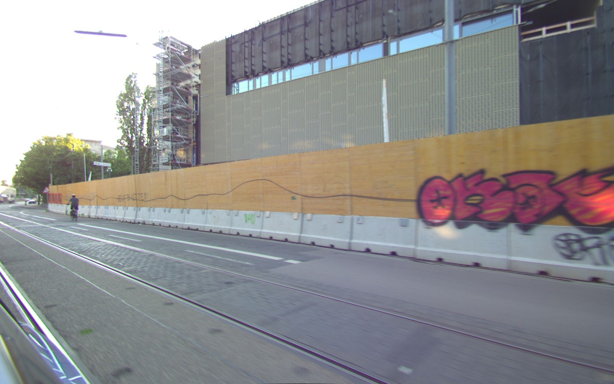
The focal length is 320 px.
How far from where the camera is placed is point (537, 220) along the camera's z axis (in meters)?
6.49

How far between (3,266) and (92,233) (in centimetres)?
763

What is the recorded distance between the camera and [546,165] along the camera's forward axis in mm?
6365

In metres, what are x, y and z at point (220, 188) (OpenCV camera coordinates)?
(-3.59, -0.09, 14.06)

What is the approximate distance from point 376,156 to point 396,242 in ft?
7.69

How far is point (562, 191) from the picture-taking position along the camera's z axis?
6.17 meters

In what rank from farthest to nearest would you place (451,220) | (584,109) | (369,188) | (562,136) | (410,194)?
(584,109) > (369,188) > (410,194) > (451,220) > (562,136)

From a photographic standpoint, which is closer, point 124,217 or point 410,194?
point 410,194

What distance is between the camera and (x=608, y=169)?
18.9ft

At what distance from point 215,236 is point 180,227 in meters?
3.98

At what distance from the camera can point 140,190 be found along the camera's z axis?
1965 centimetres

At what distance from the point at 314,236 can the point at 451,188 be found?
14.6 feet

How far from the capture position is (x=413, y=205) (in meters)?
8.29

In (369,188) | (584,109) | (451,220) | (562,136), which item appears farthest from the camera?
(584,109)

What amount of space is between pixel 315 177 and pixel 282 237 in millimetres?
2428

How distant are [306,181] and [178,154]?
3369 cm

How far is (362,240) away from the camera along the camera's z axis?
9204 millimetres

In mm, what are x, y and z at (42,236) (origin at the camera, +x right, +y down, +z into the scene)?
(-10827, 1860, 13303)

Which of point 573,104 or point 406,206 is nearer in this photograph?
point 406,206

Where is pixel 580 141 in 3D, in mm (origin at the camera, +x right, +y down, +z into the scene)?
(5231, -896, 6000)

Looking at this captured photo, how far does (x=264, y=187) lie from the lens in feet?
39.5

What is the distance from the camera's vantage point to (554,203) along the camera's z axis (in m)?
6.32

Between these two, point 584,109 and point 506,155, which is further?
point 584,109
